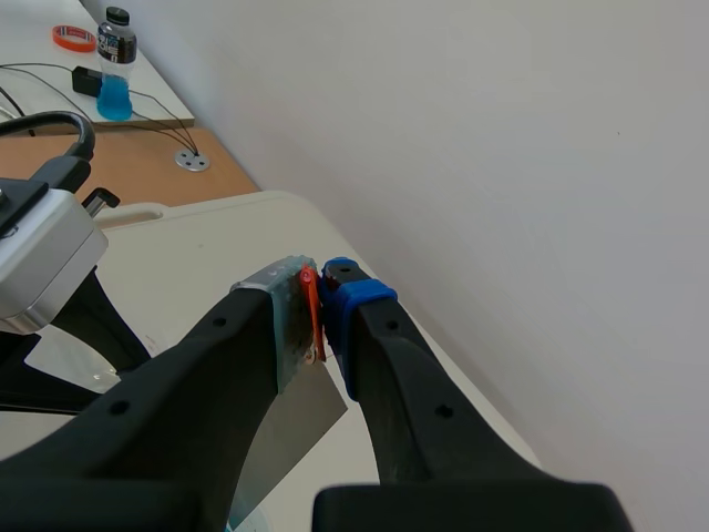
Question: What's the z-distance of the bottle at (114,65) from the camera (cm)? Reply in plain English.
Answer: It's 88.0 cm away.

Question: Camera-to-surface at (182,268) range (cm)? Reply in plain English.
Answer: About 49.7 cm from the camera.

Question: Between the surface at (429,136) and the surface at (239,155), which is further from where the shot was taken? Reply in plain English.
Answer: The more distant is the surface at (239,155).

